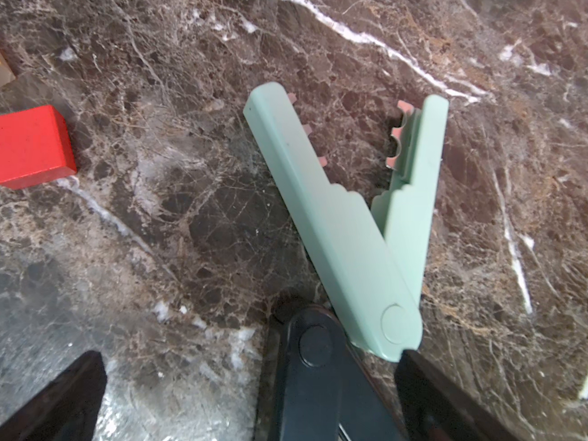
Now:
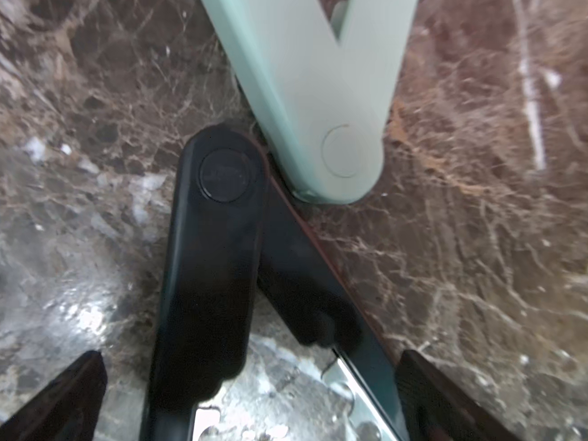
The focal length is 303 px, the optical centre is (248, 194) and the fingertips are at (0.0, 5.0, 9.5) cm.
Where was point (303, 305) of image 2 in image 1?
out of view
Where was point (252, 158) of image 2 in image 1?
[334, 331]
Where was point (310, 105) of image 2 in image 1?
[370, 290]
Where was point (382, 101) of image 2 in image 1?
[416, 281]
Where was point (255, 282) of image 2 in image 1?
[339, 429]
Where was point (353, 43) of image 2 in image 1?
[394, 242]
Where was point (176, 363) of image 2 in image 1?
out of view
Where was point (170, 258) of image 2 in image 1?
[279, 413]
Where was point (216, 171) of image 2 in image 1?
[311, 343]
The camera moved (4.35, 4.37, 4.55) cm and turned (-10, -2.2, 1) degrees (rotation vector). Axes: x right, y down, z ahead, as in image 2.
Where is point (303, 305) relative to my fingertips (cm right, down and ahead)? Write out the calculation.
Same point in image 1: out of view, so can't triangulate
Depth ≈ 10.3 cm
Right of the camera ≈ 1.9 cm
Down from the camera ≈ 3.5 cm
From the fingertips = (right, down, depth) − fingertips = (1.9, 3.5, 10.3) − (0.0, 5.0, 9.5) = (1.9, -1.5, 0.8) cm
If I closed now, would that point be between the fingertips? maybe
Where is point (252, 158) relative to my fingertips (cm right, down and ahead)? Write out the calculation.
Same point in image 1: (334, 331)
Lens distortion: small, but non-square pixels can throw off triangulation
Depth ≈ 9.7 cm
Right of the camera = (x − centre x) × depth ÷ focal length = (252 − 248) × 9.7 ÷ 303 = 0.1 cm
Down from the camera = (y − centre y) × depth ÷ focal length = (158 − 194) × 9.7 ÷ 303 = -1.2 cm
From the fingertips = (right, down, depth) − fingertips = (0.1, -1.2, 9.7) − (0.0, 5.0, 9.5) = (0.1, -6.2, 0.2) cm
If I closed now, would that point be between the fingertips? no
